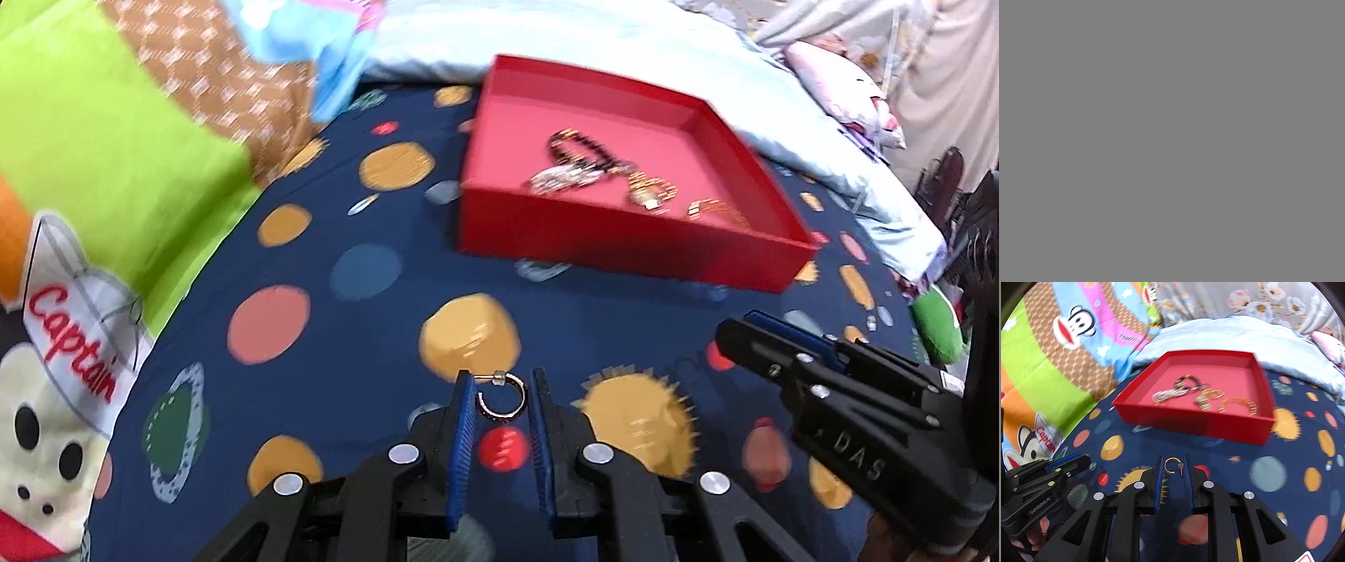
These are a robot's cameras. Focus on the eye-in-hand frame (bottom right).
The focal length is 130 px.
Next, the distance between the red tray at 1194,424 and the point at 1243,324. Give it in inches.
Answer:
About 36.9 inches, straight-line.
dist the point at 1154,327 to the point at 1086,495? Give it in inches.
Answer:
Straight line: 34.9 inches.
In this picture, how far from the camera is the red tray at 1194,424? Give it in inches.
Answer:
6.6 inches or so.
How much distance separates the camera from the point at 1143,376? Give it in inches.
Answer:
It's 10.4 inches away.
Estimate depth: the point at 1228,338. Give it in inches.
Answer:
Roughly 15.9 inches from the viewpoint.
